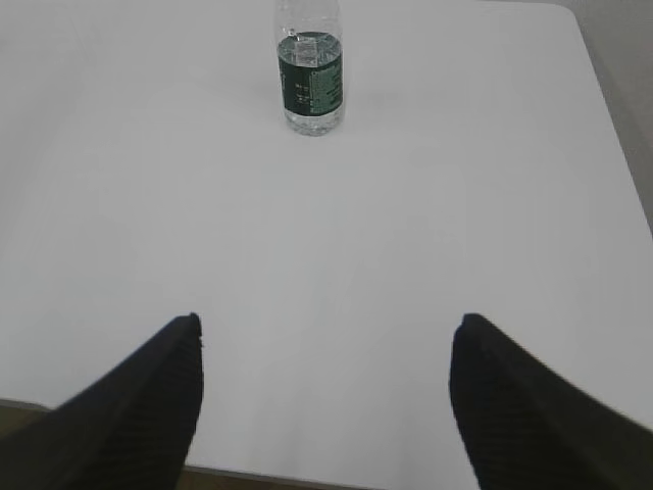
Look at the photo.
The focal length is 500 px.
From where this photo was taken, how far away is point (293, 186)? I'd estimate 0.459 meters.
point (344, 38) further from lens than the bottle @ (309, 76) yes
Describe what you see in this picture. A clear plastic bottle with a dark green label stands near the far edge of a plain white tabletop, with its top cut off by the picture's edge. The rest of the table is empty. Two dark gripper fingers reach in from the bottom corners.
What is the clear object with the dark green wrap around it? It is a plastic bottle with a label.
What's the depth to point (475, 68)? About 0.567 meters.
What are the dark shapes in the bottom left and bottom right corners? The gripper's fingers
